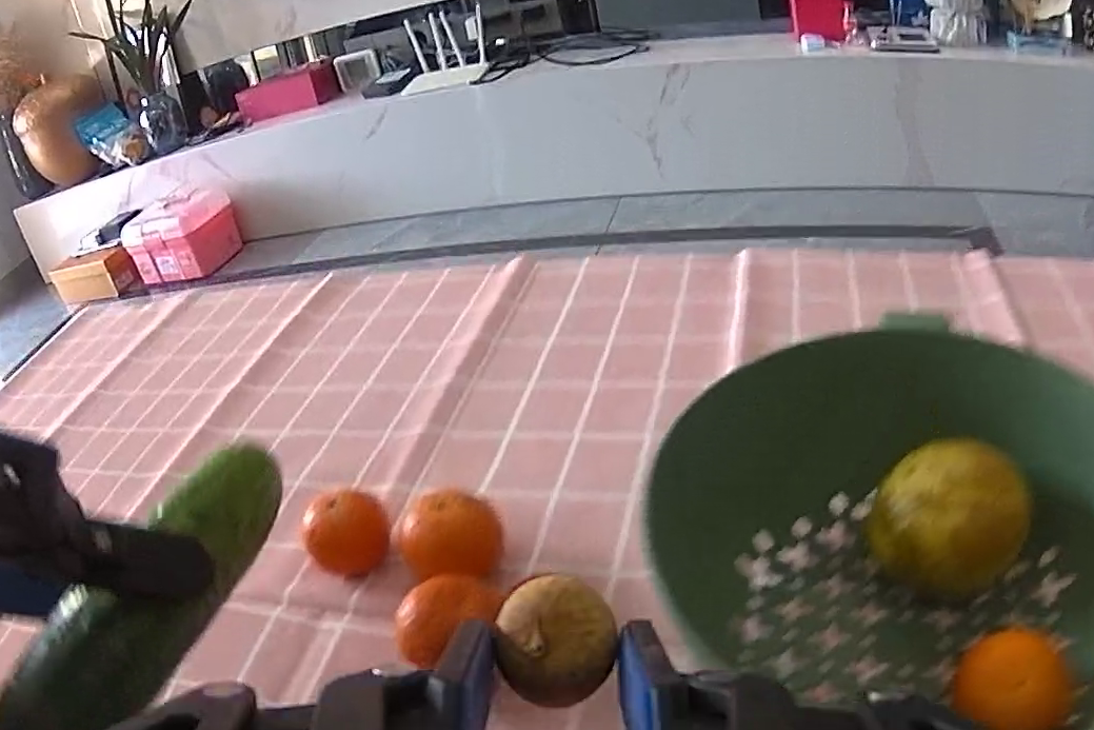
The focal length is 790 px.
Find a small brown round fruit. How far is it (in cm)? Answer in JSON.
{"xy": [556, 638], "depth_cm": 13.4}
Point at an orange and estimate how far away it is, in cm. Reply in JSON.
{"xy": [1012, 681], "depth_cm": 21.6}
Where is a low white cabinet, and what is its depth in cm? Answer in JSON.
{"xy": [675, 122], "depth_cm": 155.0}
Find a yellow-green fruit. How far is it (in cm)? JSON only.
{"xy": [949, 517], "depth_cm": 25.1}
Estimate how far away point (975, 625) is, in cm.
27.5
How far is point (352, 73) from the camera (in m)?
1.850
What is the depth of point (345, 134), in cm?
172.6
